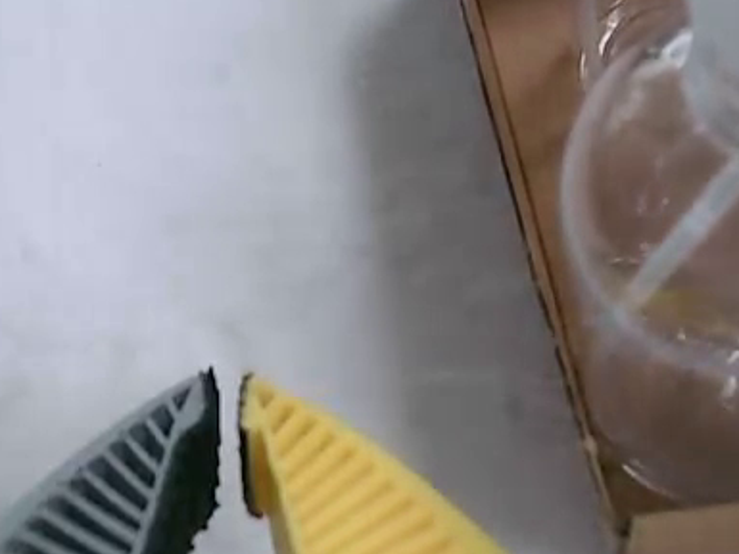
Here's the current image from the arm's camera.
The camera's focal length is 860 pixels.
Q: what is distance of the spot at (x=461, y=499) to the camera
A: 6.7 inches
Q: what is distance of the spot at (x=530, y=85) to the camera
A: 7.8 inches
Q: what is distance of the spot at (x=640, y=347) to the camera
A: 6.8 inches
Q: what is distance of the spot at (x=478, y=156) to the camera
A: 7.7 inches
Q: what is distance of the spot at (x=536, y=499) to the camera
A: 6.6 inches
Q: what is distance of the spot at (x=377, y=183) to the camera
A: 7.9 inches
